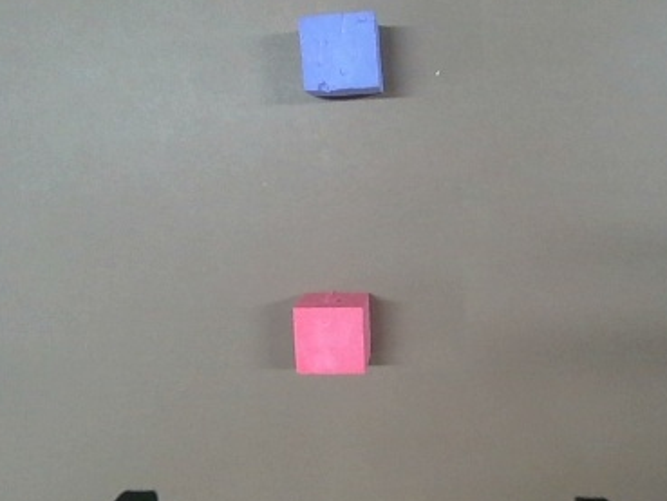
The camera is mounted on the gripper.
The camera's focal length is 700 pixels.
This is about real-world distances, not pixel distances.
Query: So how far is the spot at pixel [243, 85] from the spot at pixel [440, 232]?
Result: 8.6 in
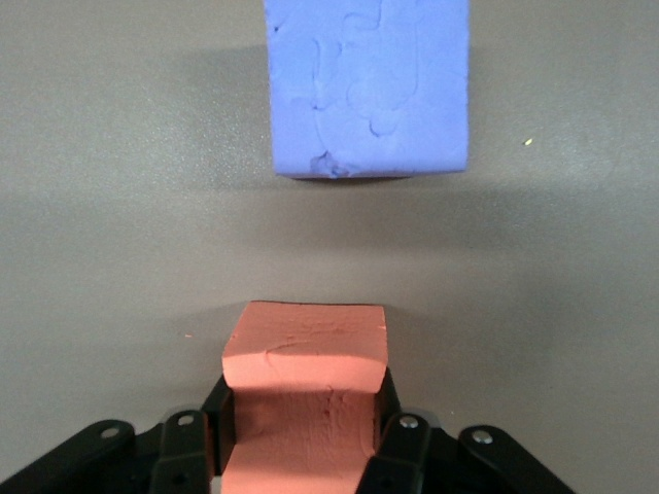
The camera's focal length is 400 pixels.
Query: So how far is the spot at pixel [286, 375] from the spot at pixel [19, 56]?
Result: 7.0 in
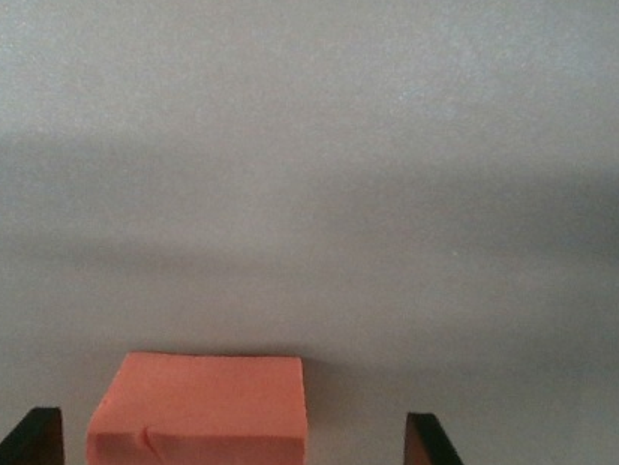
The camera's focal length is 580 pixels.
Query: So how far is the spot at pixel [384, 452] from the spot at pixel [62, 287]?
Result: 5.2 in
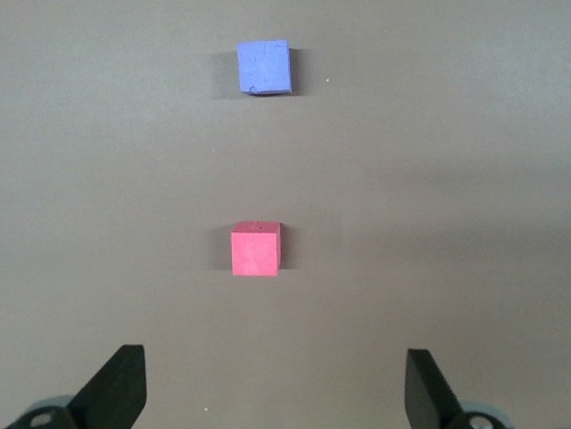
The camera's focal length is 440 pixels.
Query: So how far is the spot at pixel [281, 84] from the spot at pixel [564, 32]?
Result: 15.0 in
